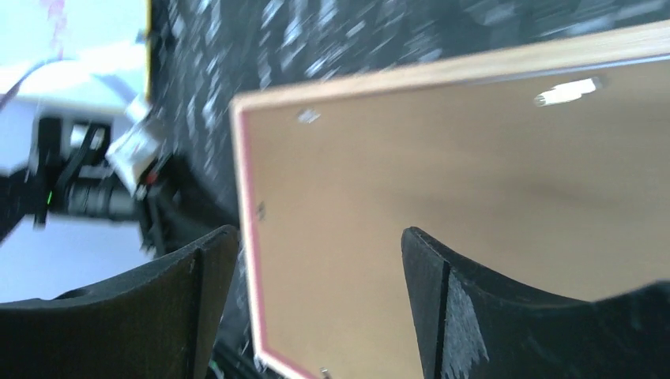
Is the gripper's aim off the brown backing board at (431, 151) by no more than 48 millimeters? nope
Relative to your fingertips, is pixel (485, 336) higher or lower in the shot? lower
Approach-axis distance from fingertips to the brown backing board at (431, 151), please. 4.4 inches
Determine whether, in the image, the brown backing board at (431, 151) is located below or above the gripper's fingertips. above
